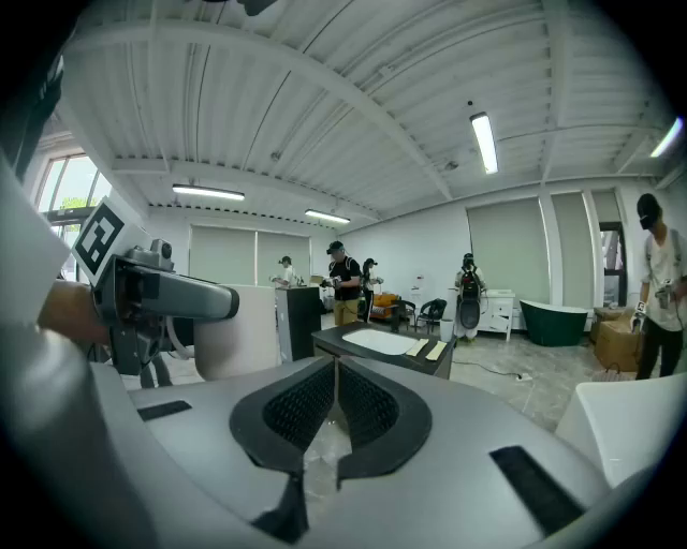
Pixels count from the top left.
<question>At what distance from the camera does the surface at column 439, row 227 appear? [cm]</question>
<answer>331.6 cm</answer>
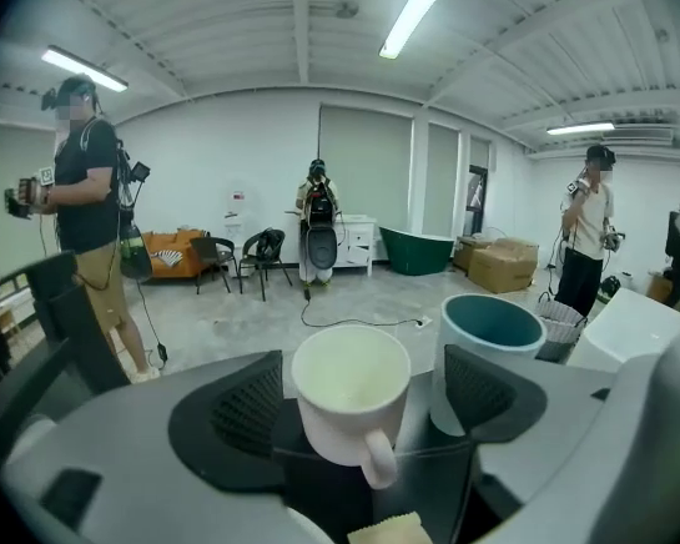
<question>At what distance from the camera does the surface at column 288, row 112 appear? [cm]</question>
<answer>225.1 cm</answer>
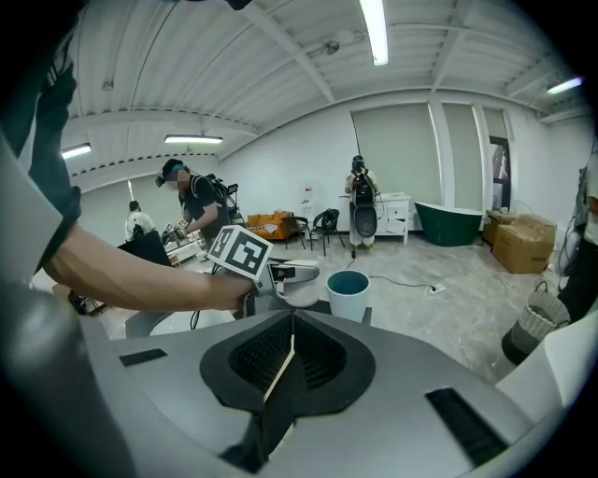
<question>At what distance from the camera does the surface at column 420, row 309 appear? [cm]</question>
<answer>92.6 cm</answer>
